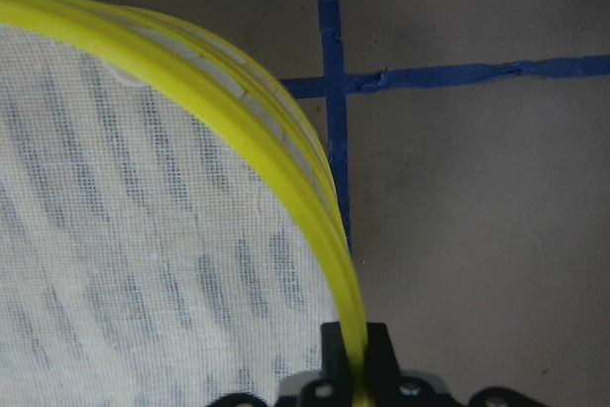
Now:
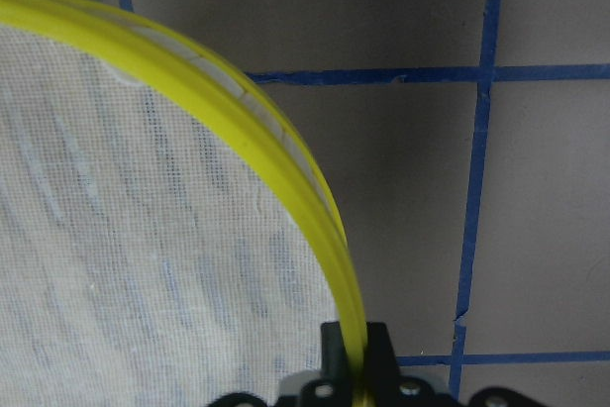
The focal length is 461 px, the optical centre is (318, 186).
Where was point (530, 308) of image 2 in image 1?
out of view
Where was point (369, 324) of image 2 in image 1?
on the gripper
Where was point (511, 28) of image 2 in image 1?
out of view
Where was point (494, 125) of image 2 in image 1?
out of view
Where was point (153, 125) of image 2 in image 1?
moved
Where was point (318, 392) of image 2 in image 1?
on the gripper
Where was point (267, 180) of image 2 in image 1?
moved
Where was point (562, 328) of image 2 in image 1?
out of view
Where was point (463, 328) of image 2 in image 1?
out of view
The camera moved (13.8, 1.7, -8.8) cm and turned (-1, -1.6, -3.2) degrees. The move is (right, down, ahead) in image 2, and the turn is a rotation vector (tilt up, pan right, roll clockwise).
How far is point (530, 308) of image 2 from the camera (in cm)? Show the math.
Same point in image 1: out of view, so can't triangulate
Estimated depth: about 37.0 cm
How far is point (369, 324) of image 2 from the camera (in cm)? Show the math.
Same point in image 1: it moves with the camera, so can't triangulate
Estimated depth: about 15.7 cm
